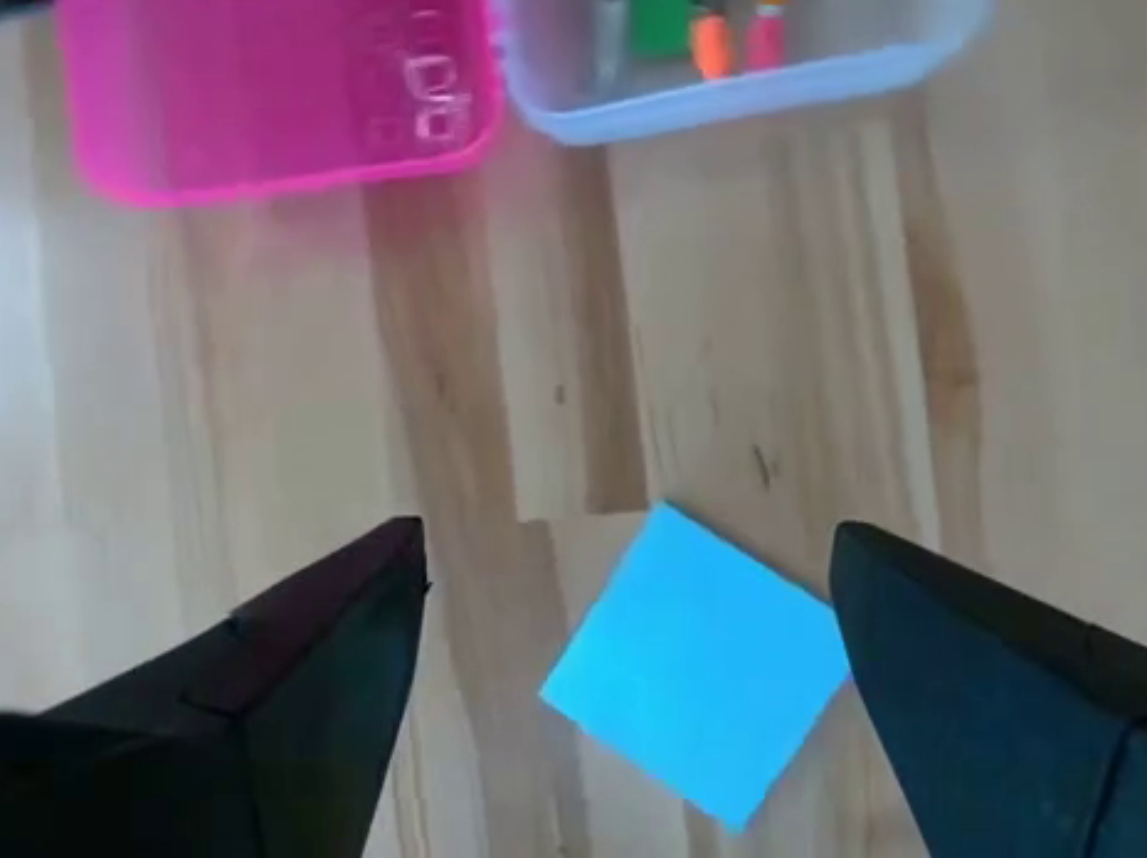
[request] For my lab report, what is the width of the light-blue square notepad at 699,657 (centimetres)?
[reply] 7.7
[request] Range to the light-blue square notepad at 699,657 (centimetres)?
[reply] 25.2
